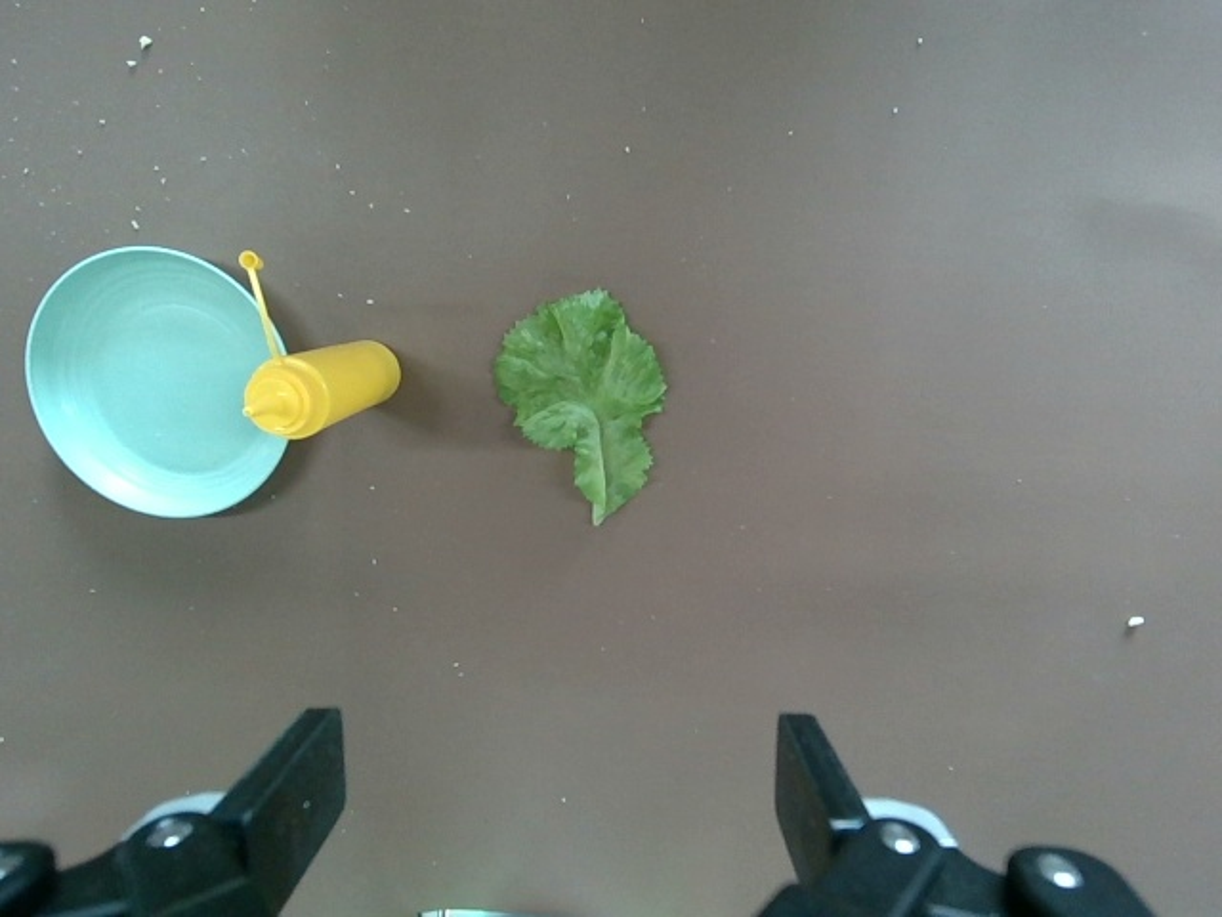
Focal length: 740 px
Question: which one closer to camera, the lettuce or the yellow bottle? Use a full sentence.
Answer: Comparing the lettuce with the yellow bottle, the nearer to the camera is the yellow bottle.

Question: Could you tell me whether the lettuce would fit into a gap 70 millimeters wide? True or false?
Answer: false

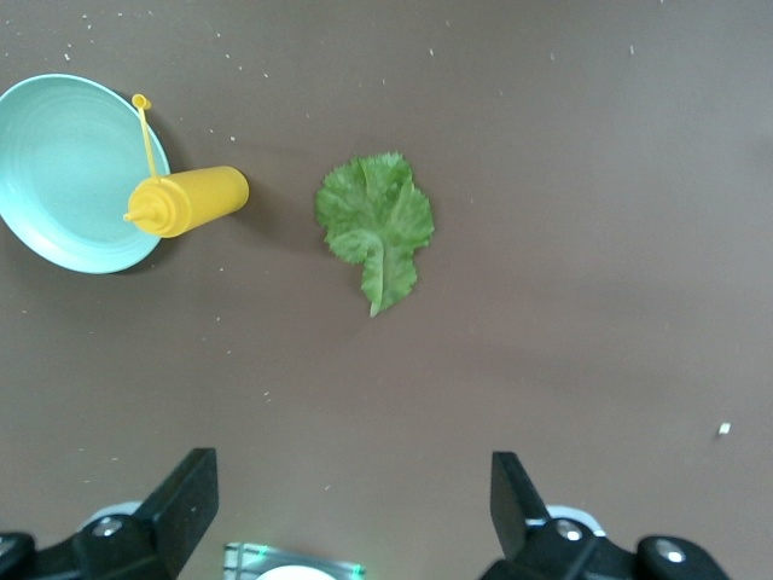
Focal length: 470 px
Question: Could you tell me whether the crinkled green lettuce leaf would fit into a gap 50 millimeters wide? True or false?
Answer: false

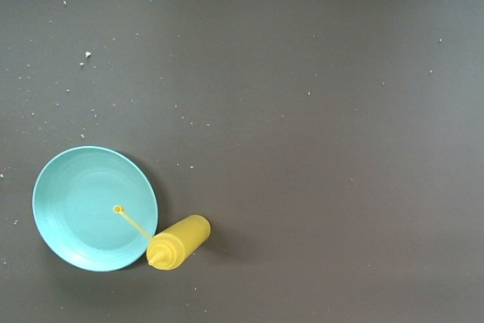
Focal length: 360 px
Question: Could you tell me whether the mint-green plate would fit into a gap 400 millimeters wide? True or false?
Answer: true

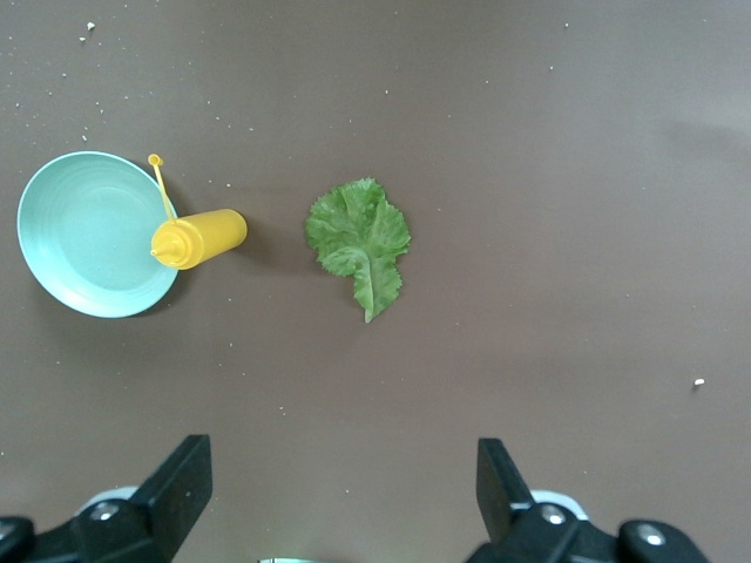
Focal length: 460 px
Question: Could you tell me whether the green lettuce leaf would fit into a gap 60 millimeters wide? True or false?
Answer: false

